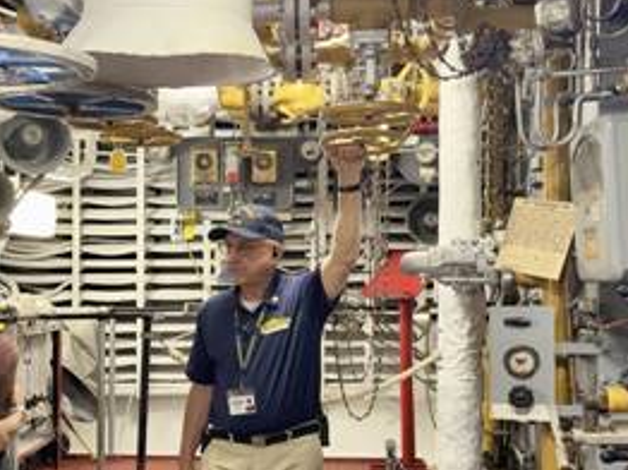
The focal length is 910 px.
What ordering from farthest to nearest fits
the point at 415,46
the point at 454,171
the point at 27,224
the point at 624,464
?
the point at 27,224, the point at 454,171, the point at 415,46, the point at 624,464

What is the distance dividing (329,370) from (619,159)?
4431 mm

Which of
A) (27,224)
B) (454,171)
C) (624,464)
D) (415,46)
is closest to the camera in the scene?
(624,464)

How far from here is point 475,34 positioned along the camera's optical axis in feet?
9.68

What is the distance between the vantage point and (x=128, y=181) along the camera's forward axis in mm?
6276

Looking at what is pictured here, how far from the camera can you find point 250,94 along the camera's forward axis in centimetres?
499

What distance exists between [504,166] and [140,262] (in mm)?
3263

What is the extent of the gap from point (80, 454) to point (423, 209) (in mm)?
2795

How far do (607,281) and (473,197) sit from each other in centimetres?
117

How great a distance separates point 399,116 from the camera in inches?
148

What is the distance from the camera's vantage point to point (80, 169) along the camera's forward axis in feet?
19.3

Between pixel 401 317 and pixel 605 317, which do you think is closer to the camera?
pixel 605 317

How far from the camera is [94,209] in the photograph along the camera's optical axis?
245 inches

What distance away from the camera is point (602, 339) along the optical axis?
2467 millimetres

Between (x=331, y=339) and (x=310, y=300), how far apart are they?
10.5 ft

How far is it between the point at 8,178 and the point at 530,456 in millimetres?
2788

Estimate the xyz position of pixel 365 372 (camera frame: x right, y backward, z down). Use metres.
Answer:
(0.34, -6.25, 0.94)

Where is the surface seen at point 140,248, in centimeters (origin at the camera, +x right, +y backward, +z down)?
(-120, -618, 9)

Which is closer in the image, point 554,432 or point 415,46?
point 554,432

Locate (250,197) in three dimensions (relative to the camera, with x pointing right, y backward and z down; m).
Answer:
(-0.39, -5.47, -0.22)

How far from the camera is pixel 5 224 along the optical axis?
4.39 m

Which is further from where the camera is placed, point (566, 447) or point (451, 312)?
point (451, 312)

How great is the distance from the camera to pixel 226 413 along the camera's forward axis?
3049 millimetres
